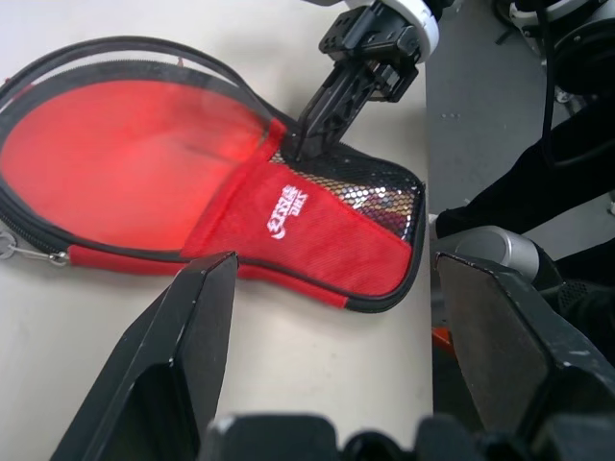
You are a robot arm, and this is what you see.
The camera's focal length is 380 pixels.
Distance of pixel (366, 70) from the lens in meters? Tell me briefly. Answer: Roughly 0.246m.
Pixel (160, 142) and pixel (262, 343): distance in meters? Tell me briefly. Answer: roughly 0.146m
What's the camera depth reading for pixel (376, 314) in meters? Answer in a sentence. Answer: Its depth is about 0.226m.
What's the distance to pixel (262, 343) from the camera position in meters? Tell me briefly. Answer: Maybe 0.205m.
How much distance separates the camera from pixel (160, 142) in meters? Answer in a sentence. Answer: I'd say 0.245m.
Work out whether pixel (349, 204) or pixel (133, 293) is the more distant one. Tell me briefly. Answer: Pixel (349, 204), I'd say.
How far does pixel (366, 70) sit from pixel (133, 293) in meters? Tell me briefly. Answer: Roughly 0.199m in a straight line.
